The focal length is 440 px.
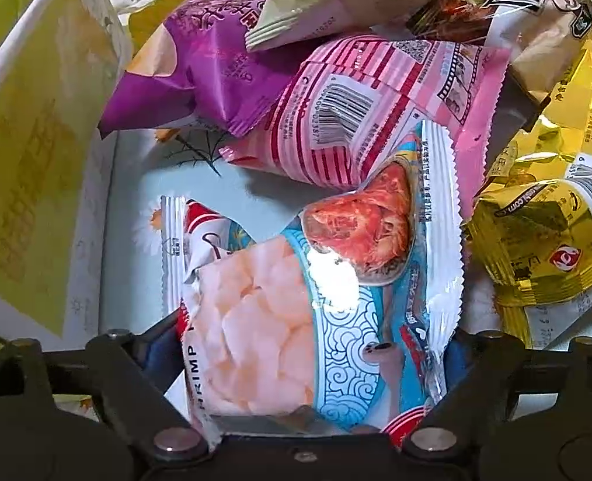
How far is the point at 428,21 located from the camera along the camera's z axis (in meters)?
0.193

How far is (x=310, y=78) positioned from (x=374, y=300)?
9.8 cm

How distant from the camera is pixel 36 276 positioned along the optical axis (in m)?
0.159

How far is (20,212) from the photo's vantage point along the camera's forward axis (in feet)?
0.504

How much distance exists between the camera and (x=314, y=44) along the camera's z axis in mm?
183

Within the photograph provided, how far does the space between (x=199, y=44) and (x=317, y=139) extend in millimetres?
77

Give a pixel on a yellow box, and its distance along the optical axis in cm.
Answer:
(14, 137), 15.3 cm

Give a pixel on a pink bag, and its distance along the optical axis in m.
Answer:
(372,101), 0.158 m

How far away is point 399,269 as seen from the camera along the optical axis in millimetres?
111

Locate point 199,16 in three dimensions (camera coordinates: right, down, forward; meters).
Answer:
(-0.048, -0.109, 0.188)

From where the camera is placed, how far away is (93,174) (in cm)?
22.7

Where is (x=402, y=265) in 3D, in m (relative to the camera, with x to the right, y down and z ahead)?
(0.028, 0.007, 0.111)

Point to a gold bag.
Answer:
(564, 188)

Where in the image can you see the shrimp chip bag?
(307, 293)

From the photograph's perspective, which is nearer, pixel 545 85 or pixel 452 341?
pixel 452 341

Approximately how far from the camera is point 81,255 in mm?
202

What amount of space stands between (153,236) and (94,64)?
122 millimetres

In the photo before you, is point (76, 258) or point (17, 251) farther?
point (76, 258)

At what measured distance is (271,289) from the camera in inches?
4.52

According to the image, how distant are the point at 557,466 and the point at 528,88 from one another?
0.642 feet

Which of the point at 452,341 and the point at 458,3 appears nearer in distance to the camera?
the point at 452,341
